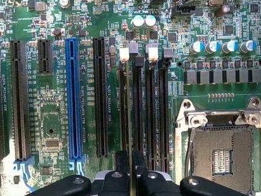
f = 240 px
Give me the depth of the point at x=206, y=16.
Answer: 19.2 centimeters
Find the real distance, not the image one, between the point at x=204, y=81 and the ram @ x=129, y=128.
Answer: 6.9 centimeters
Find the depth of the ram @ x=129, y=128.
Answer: 18.3 centimeters
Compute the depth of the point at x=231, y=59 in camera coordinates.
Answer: 19.6 centimeters
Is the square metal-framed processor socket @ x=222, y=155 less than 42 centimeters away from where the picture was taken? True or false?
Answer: true
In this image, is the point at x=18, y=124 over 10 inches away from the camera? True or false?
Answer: false
